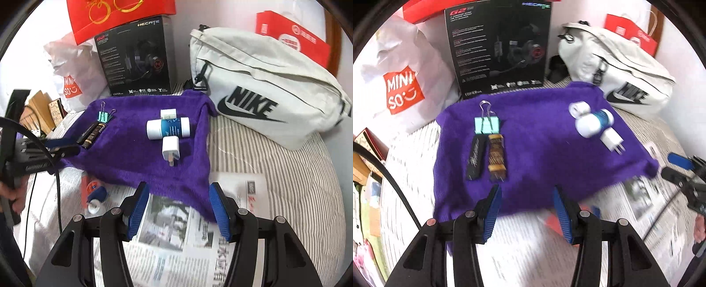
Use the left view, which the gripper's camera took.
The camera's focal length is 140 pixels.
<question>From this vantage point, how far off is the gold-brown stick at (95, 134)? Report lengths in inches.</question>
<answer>Approximately 10.7 in.</answer>
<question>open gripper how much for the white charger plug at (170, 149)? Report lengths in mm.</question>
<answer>Approximately 26 mm.</answer>
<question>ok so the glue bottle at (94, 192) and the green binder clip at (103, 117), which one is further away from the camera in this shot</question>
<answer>The green binder clip.</answer>
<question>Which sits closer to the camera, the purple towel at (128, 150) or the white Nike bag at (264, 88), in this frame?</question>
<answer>The white Nike bag.</answer>
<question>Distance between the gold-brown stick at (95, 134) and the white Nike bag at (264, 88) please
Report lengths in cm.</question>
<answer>Approximately 36.1 cm.</answer>
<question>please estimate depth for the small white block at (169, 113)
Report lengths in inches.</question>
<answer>Approximately 10.3 in.</answer>
